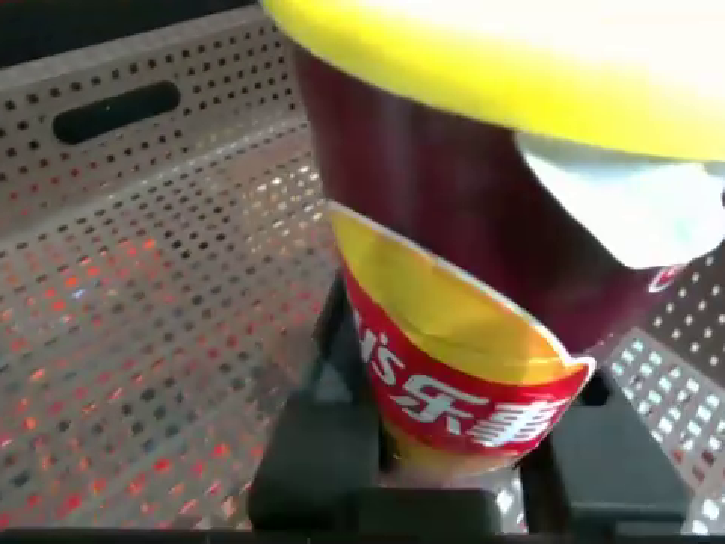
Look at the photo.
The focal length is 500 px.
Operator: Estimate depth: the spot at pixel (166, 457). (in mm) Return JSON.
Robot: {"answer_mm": 230}
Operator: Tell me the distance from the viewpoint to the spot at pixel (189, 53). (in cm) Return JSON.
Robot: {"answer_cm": 31.4}
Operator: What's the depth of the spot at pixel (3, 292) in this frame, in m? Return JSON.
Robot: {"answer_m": 0.281}
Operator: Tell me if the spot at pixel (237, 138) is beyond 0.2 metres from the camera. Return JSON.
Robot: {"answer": true}
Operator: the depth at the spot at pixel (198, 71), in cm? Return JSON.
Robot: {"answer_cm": 32.3}
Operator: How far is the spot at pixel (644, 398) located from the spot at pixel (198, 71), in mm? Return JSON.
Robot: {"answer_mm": 326}
